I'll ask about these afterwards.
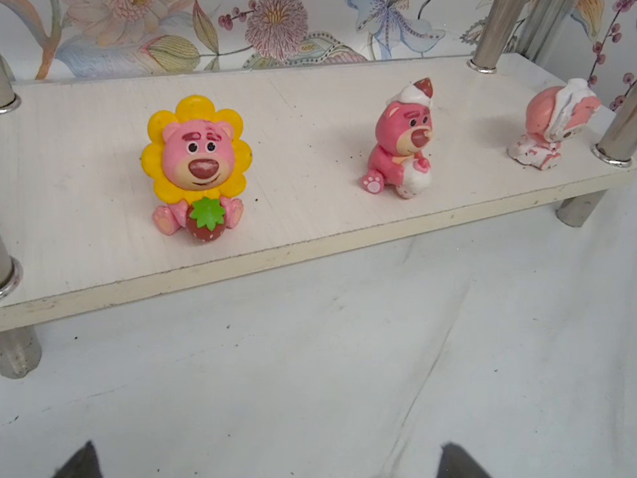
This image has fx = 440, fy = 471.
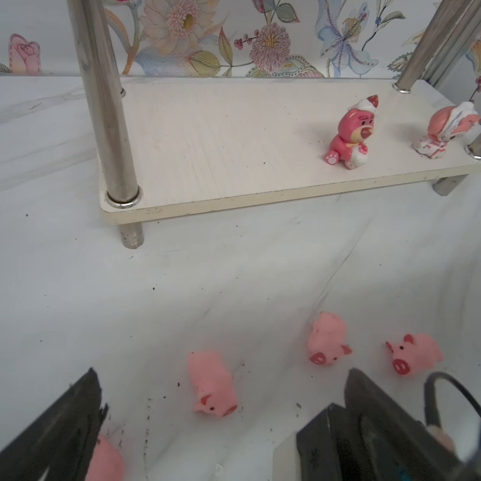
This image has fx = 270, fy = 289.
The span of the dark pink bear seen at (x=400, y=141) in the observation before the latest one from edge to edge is 3.3 cm.
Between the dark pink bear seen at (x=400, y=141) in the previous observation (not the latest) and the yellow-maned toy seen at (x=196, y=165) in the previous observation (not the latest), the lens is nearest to the yellow-maned toy.
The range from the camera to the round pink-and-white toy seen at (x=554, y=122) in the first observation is 31.2 cm.
